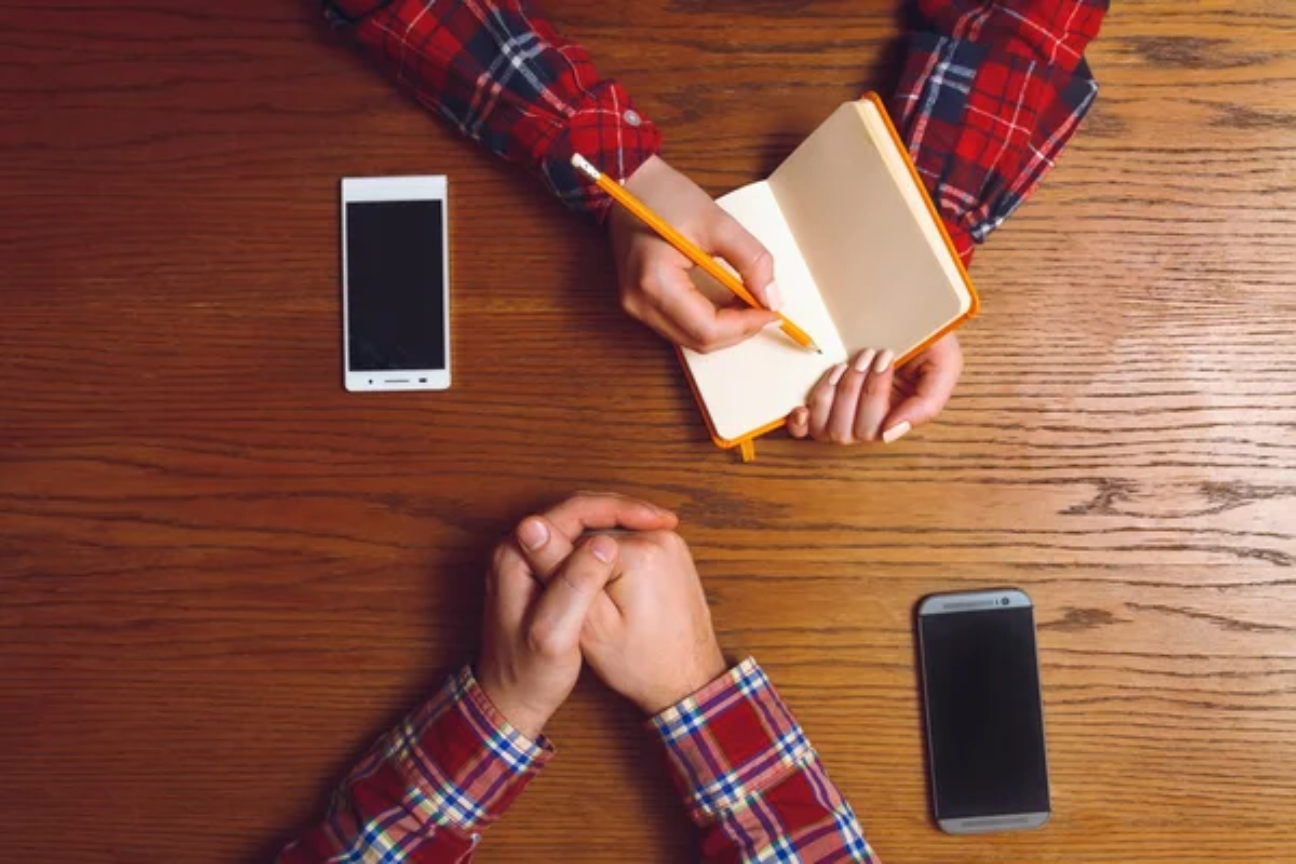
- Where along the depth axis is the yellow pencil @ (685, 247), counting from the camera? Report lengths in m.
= 1.025
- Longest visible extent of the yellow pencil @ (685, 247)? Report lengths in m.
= 0.180
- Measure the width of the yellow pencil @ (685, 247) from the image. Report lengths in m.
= 0.008
